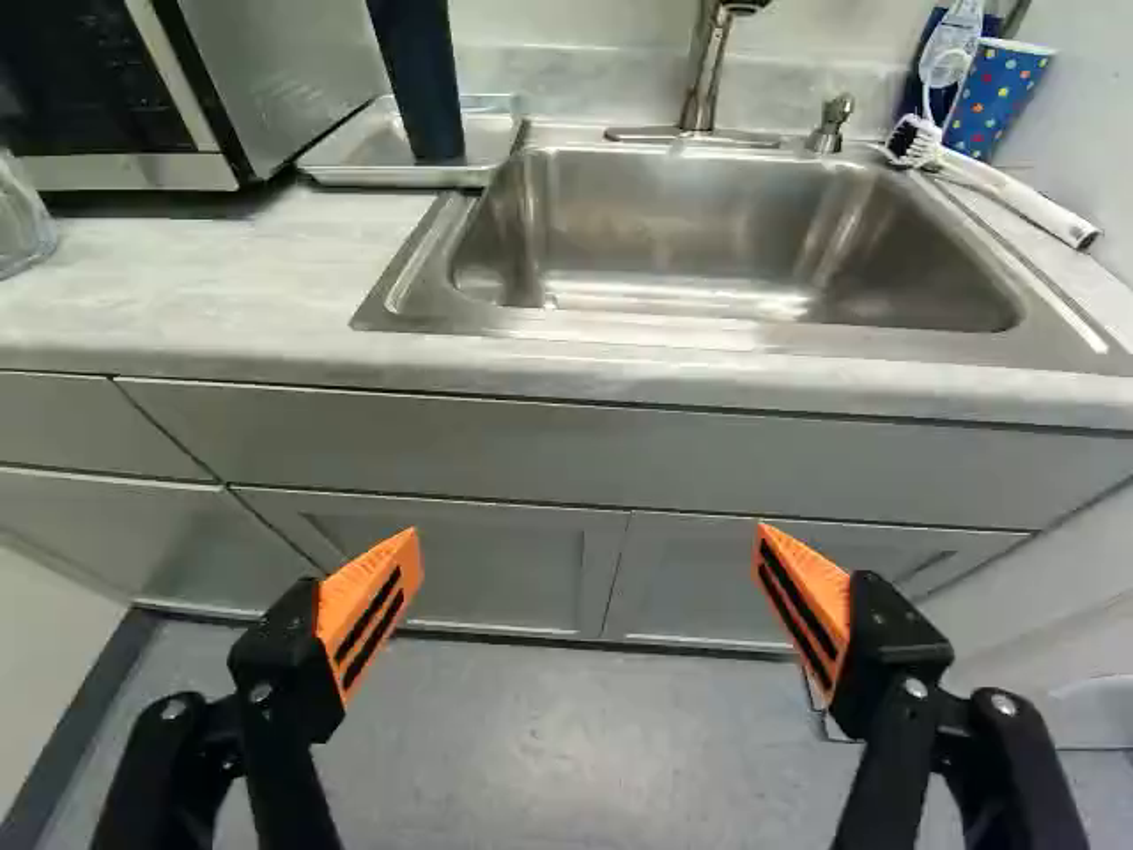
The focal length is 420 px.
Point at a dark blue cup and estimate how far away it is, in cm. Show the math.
Position in the image: (420, 80)
Endpoints: (391, 85), (456, 77)
Apparent size = sqrt((456 - 391)^2 + (85 - 77)^2) = 65 px
Physical size ≈ 7.5 cm
Depth = focal length * physical size / apparent size = 420 * 7.5 / 65 = 48.5 cm
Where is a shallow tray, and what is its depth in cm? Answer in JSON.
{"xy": [337, 151], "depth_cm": 51.0}
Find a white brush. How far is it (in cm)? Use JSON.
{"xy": [1020, 193], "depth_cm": 48.7}
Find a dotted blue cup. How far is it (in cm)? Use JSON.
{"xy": [995, 94], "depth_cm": 49.8}
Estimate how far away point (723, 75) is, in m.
0.63
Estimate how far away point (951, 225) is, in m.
0.47
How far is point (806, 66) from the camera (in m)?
0.61
